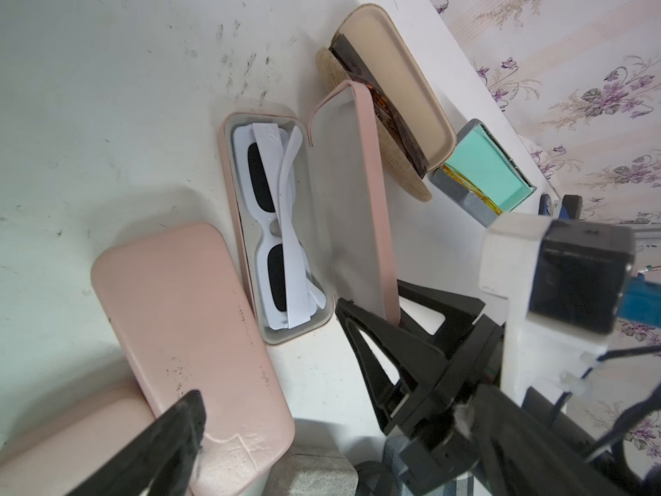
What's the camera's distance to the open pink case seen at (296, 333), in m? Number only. 0.231
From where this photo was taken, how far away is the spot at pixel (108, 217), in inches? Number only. 7.0
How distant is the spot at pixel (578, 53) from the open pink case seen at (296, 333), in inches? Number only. 20.6
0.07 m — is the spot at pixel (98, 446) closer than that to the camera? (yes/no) No.
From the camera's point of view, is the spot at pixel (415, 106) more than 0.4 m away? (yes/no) No.
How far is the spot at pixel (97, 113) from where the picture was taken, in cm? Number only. 17.6
